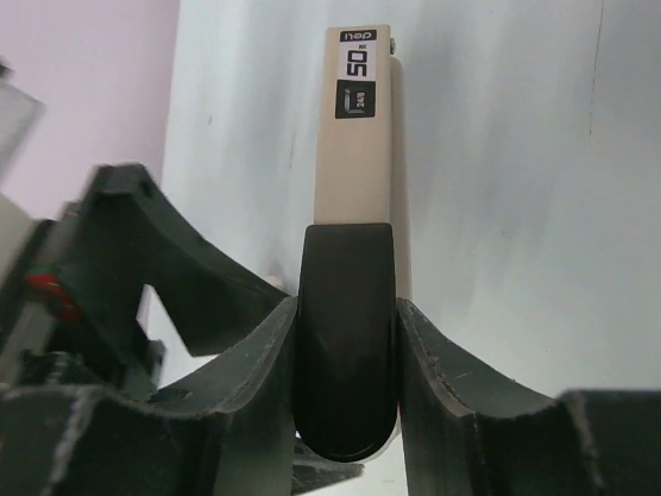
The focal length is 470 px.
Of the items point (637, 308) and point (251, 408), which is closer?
point (251, 408)

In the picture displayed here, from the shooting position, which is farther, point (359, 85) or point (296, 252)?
point (296, 252)

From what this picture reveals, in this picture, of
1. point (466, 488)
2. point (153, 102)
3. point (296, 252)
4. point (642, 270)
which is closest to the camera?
point (466, 488)

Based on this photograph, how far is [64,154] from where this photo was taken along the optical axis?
20.10 inches

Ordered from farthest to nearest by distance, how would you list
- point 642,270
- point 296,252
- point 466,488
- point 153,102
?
point 153,102
point 296,252
point 642,270
point 466,488

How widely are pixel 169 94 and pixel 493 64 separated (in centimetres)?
43.4

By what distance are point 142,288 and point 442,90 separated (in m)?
0.18

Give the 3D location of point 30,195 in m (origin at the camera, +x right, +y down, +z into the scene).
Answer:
(-0.316, -0.055, 0.502)

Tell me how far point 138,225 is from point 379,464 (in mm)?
194

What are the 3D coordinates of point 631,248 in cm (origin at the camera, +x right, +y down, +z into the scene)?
(11.6, 0.0, 17.2)

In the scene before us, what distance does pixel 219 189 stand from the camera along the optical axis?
1.449ft

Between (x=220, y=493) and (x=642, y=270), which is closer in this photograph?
(x=220, y=493)

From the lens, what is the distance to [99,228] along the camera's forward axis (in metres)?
0.17

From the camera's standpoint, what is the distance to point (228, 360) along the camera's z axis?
9.4 cm

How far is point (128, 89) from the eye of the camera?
0.53m

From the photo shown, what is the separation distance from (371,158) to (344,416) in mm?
83

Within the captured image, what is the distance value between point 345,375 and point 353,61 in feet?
0.38

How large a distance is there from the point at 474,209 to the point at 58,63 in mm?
463

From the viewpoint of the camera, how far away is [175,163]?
0.53m

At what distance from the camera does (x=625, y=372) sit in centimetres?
17.2

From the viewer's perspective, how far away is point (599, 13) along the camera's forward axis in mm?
186

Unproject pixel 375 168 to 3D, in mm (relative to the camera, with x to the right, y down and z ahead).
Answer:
(15, -26, 153)

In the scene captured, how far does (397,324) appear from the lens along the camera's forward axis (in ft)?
0.43
